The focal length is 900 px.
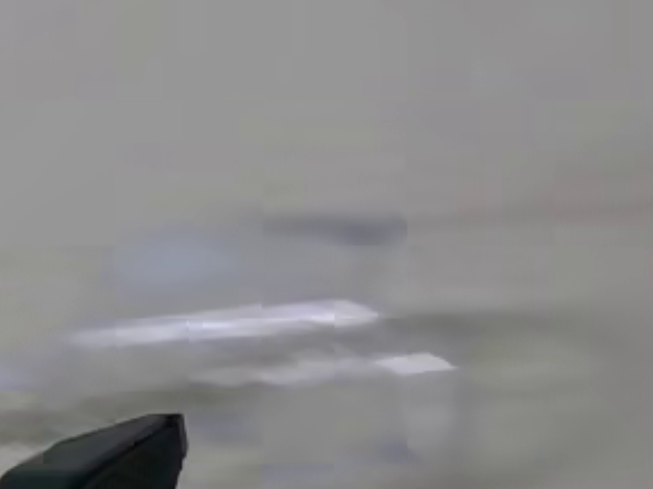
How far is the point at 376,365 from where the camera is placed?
0.25m

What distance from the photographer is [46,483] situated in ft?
0.24

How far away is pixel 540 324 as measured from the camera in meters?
0.25

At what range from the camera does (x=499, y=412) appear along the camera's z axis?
8.95 inches
